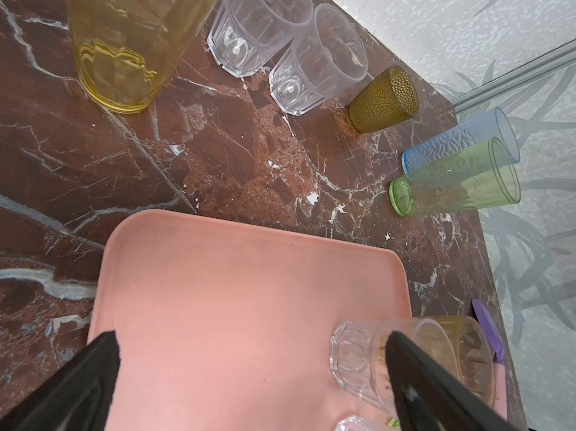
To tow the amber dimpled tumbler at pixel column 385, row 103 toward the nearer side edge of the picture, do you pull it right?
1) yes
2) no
1

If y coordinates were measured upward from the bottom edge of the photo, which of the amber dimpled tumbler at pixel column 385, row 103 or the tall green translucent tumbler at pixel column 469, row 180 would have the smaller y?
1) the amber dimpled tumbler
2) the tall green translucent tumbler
2

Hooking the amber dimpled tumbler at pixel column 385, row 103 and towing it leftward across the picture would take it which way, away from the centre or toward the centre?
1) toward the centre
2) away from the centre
1

